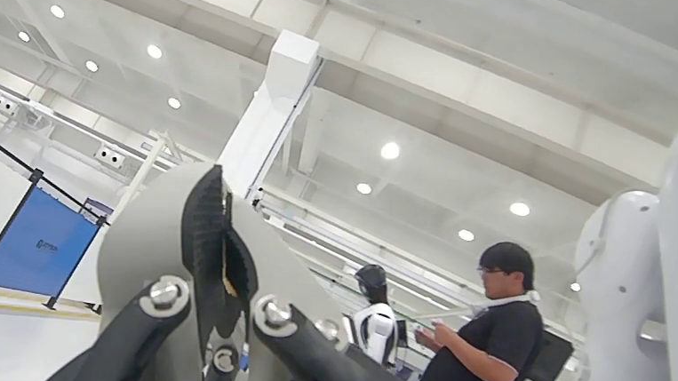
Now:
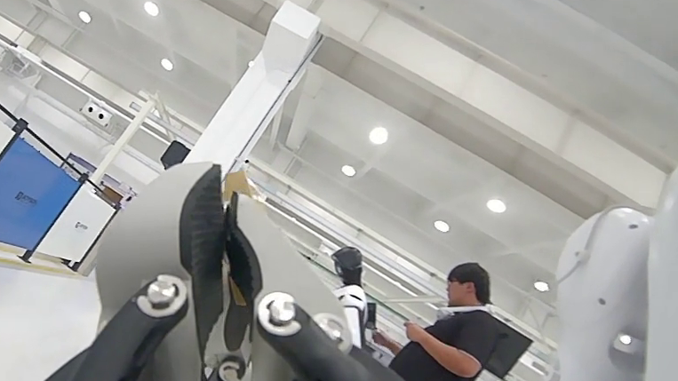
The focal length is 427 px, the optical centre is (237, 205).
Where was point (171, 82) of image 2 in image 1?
[180, 119]
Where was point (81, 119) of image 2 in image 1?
[95, 164]
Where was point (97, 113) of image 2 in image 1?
[110, 156]
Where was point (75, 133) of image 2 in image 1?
[90, 178]
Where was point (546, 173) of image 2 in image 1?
[565, 171]
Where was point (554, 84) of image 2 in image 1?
[561, 81]
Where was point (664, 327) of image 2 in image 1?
out of view
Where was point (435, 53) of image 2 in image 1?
[437, 64]
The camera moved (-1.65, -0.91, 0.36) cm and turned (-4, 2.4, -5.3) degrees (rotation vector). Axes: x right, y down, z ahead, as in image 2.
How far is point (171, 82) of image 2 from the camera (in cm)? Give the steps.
Match in image 1: (180, 119)
Lens distortion: small
With the camera's turn undone = (180, 119) rotated by (4, -2.4, 5.3) degrees = (170, 81)
Parallax in x = 170 - 171 = -1 px, too small to triangulate
Estimated depth ≈ 640.1 cm
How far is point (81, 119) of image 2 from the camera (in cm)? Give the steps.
Match in image 1: (95, 164)
Lens distortion: small
With the camera's turn undone = (95, 164) rotated by (4, -2.4, 5.3) degrees = (79, 119)
Parallax in x = 79 - 81 = -2 px, too small to triangulate
Estimated depth ≈ 637.1 cm
